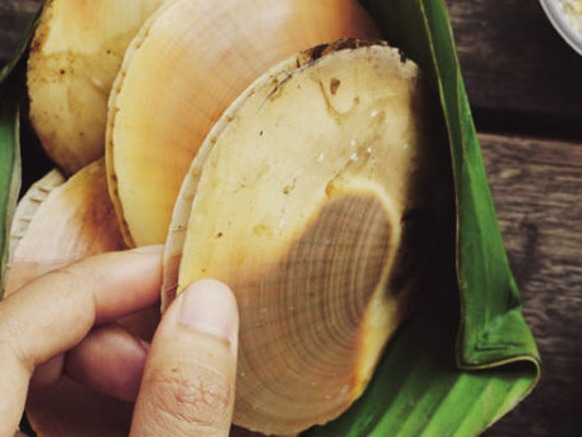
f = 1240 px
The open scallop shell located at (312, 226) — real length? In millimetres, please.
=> 93 millimetres
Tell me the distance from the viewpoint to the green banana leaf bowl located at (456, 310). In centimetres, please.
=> 32.4 centimetres
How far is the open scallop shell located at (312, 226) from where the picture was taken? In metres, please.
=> 0.288 metres
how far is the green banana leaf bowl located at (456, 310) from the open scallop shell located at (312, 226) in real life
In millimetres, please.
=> 55 millimetres
